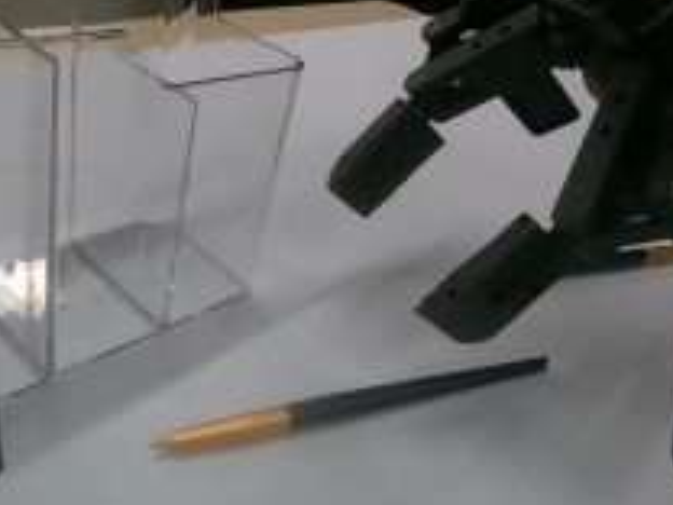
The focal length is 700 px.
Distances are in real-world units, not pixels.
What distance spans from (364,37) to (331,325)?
1.178ft

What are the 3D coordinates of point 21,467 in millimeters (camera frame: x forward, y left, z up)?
(174, 83, -56)

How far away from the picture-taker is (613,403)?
26.1cm

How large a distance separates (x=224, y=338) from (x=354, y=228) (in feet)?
0.331

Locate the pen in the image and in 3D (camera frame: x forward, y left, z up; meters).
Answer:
(357, 403), at (0.218, -0.006, -0.047)

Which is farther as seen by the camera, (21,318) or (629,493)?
(629,493)

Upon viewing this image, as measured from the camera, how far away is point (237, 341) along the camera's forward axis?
23.6cm

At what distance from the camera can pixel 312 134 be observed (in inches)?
15.27

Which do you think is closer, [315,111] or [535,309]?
[535,309]

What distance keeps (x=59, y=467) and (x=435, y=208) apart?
225 mm

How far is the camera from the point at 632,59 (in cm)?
19.8

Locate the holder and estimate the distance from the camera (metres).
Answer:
[17, 160], 0.152 metres

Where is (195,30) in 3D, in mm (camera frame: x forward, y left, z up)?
(231, 47, 73)

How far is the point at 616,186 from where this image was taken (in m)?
0.187

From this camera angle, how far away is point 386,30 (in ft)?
1.909

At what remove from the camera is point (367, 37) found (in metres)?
0.560

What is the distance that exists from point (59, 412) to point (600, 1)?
0.627ft

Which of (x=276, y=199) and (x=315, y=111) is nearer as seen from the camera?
(x=276, y=199)

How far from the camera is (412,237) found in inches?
12.68
